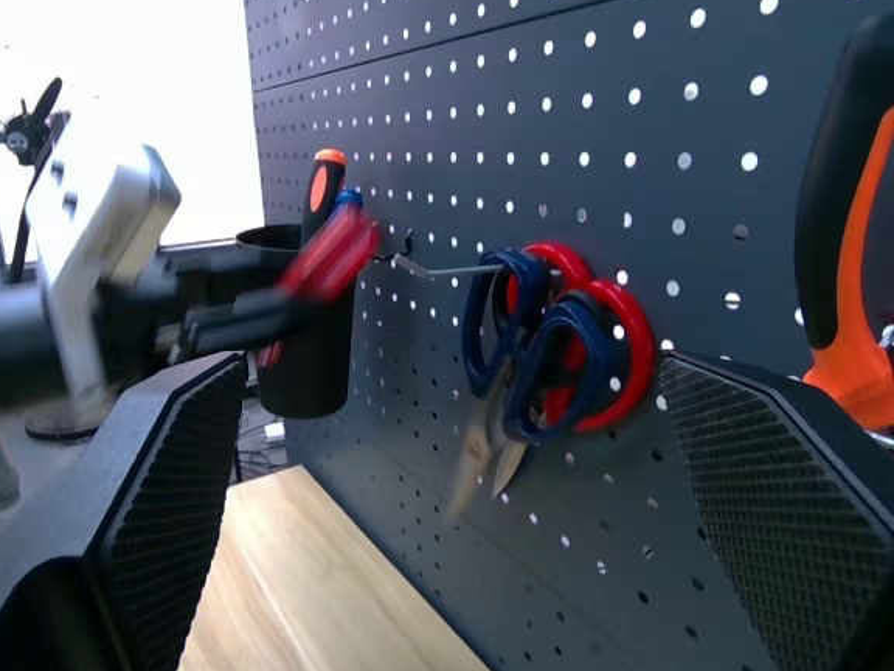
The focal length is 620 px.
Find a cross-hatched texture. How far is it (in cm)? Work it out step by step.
Location: (806, 558)
Edge pixels: (707, 375), (853, 640)
Apparent size = √((853 - 707)² + (640 - 375)²) = 303 px
Physical size ≈ 3.7 cm
Distance = focal length · physical size / apparent size = 620 · 3.7 / 303 = 7.6 cm
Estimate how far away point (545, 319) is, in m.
0.25
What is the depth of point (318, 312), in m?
0.28
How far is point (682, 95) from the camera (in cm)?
20.9
